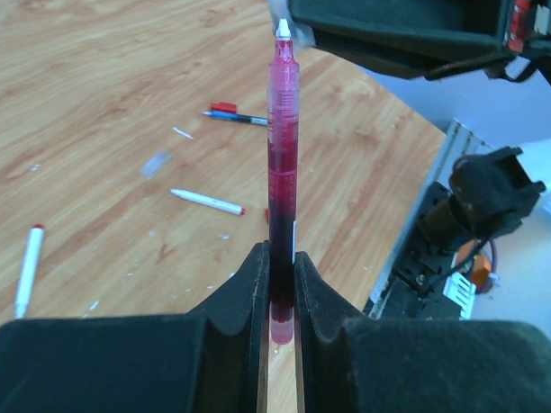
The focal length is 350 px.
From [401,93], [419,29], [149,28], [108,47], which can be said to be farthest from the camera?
[401,93]

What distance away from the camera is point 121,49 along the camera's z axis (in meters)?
0.466

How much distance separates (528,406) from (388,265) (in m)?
0.428

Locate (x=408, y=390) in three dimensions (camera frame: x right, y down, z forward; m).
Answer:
(0.011, 0.016, 0.029)

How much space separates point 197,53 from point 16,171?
292 millimetres

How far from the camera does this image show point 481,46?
12.7 centimetres

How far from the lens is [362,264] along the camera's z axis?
423 mm

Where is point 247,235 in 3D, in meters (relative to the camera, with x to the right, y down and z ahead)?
(-0.031, 0.032, 0.388)

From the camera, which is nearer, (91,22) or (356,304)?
(356,304)

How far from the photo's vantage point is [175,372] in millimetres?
36

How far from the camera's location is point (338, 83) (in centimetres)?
60.3

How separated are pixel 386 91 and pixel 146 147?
0.454 metres

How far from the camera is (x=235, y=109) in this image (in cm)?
46.5

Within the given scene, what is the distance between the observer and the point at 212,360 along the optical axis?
0.045m

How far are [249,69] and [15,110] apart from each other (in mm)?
306

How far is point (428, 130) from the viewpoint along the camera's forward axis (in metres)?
0.627

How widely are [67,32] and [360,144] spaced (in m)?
0.422

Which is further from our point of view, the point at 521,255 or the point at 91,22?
the point at 521,255

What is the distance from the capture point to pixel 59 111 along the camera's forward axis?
386 mm

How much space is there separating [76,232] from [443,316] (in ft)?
1.361

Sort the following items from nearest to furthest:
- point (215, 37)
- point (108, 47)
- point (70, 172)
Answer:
point (70, 172) < point (108, 47) < point (215, 37)

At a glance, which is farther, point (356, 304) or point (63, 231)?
point (356, 304)

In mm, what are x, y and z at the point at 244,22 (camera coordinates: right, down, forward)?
(-53, -313, 599)
